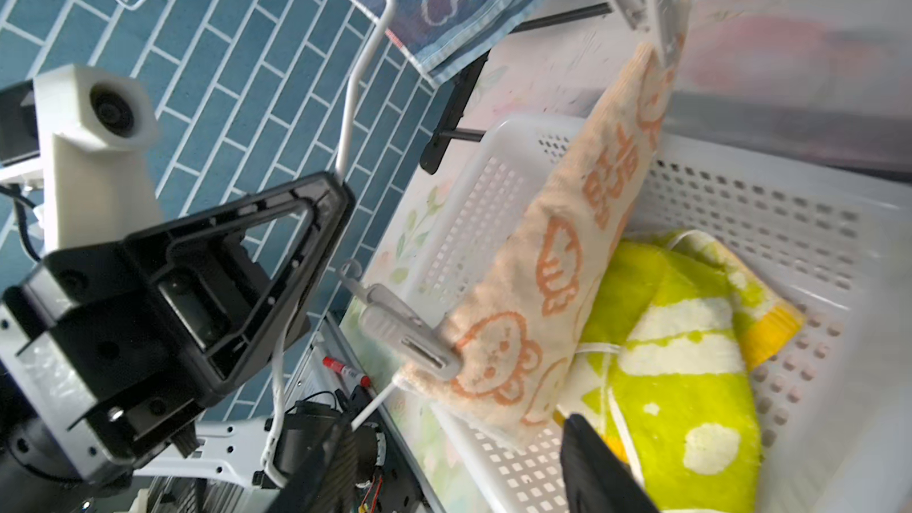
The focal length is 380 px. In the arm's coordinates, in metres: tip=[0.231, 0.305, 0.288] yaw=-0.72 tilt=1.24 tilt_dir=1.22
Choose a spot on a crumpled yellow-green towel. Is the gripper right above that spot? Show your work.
Crumpled yellow-green towel: pixel (684, 361)
Where the gripper would land: (736, 478)
Offset right in the image ≈ -0.003 m
Offset up in the image ≈ 0.061 m
Image right, in the arm's axes = (cos(yaw), sin(yaw)) = (cos(-0.72), sin(-0.72)) = (0.752, -0.659)
Image up, in the arm's axes = (-sin(yaw), cos(yaw)) = (0.659, 0.752)
Move = offset right × image right + offset up × image up = -0.003 × (0.752, -0.659) + 0.061 × (0.659, 0.752) = (0.038, 0.048) m
Goal = tip + move = (0.231, 0.305) + (0.038, 0.048) = (0.269, 0.353) m
Distance to move = √(0.038² + 0.048²) = 0.061 m
Lined up (within 0.02 m)? 0.061 ≥ 0.02, so no
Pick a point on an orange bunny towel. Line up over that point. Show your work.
Orange bunny towel: pixel (575, 243)
Where the gripper would land: (736, 478)
Offset right in the image ≈ -0.005 m
Offset up in the image ≈ 0.095 m
Image right, in the arm's axes = (cos(yaw), sin(yaw)) = (cos(-0.72), sin(-0.72)) = (0.752, -0.659)
Image up, in the arm's axes = (-sin(yaw), cos(yaw)) = (0.659, 0.752)
Move = offset right × image right + offset up × image up = -0.005 × (0.752, -0.659) + 0.095 × (0.659, 0.752) = (0.059, 0.075) m
Goal = tip + move = (0.231, 0.305) + (0.059, 0.075) = (0.290, 0.380) m
Distance to move = √(0.059² + 0.075²) = 0.095 m
Lined up to begin with (within 0.02 m)? 0.095 ≥ 0.02, so no
